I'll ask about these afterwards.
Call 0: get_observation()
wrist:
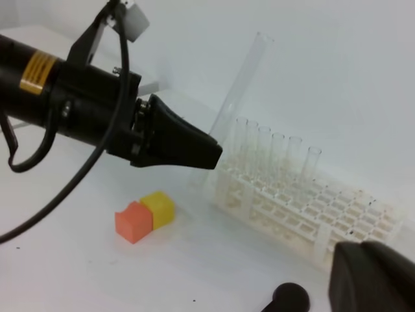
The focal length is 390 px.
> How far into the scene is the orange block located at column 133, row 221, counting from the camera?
approx. 521 millimeters
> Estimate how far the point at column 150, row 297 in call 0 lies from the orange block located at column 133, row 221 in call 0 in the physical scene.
approx. 102 millimeters
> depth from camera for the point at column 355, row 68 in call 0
approx. 624 millimeters
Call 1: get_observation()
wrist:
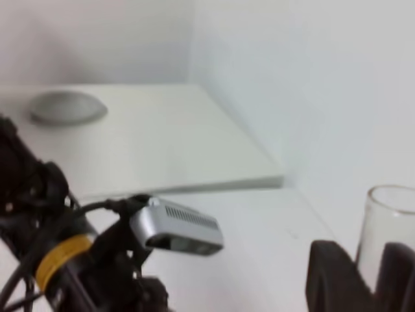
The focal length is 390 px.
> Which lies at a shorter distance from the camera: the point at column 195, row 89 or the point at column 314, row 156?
the point at column 314, row 156
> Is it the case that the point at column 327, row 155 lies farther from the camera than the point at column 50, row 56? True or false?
false
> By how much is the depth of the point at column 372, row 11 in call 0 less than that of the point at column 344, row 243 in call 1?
169 millimeters
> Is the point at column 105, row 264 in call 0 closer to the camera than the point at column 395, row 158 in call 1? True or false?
true
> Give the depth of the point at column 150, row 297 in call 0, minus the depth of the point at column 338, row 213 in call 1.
-292 millimeters
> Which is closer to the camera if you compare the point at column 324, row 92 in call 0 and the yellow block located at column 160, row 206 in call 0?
the yellow block located at column 160, row 206 in call 0
